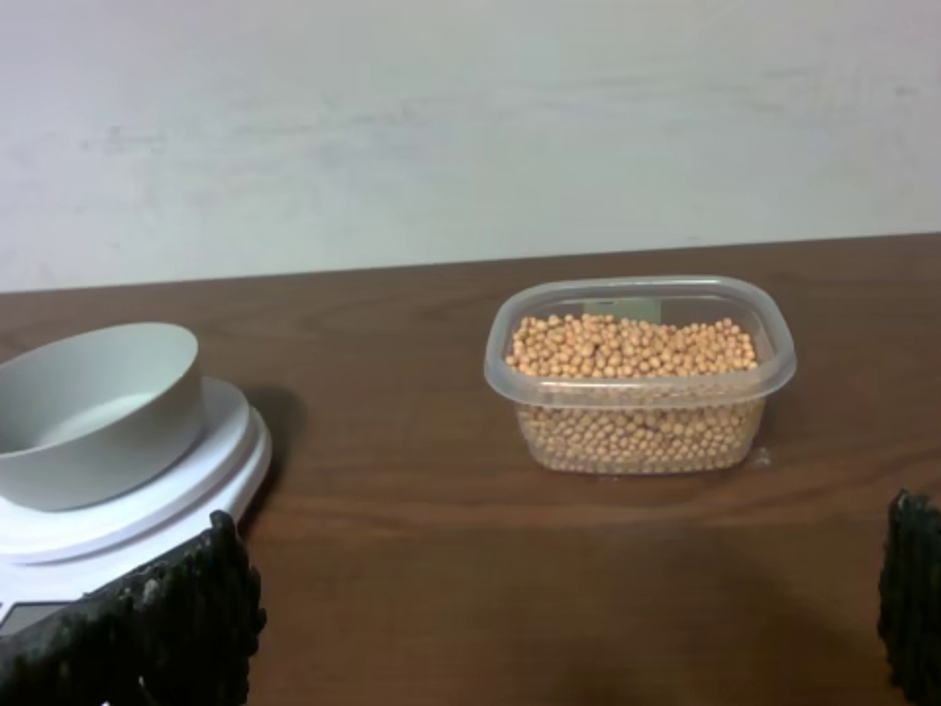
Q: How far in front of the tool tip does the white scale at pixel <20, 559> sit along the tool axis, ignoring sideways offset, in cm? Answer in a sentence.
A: Projected onto the approach axis, the distance from the fingertips to the white scale at pixel <20, 559> comes to 15.4 cm.
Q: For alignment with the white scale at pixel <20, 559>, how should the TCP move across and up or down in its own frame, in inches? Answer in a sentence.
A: To line the gripper up with the white scale at pixel <20, 559> in its own frame, it should move 9.9 in left and 5.6 in down.
